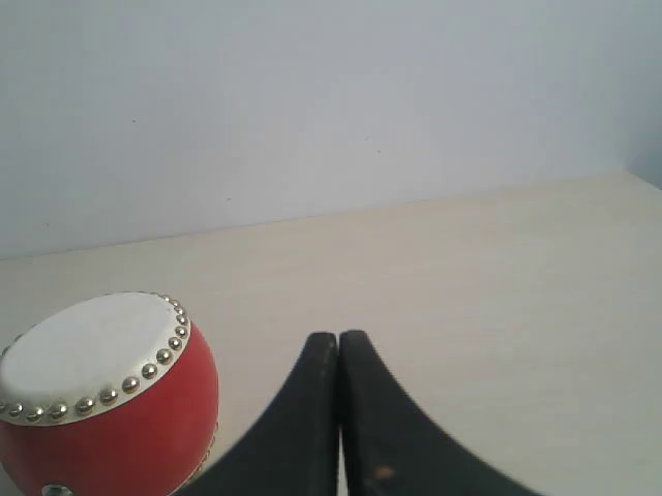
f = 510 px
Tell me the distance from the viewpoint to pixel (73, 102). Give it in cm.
Pixel (73, 102) sits about 61.7 cm away.
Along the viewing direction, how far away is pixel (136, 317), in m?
Its depth is about 0.335 m.
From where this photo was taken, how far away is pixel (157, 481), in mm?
Depth: 314 mm.
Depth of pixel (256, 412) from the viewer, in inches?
Roughly 15.8 in from the viewpoint.
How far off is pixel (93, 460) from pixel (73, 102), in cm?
approx 46.9 cm
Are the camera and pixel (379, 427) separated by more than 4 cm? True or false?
true
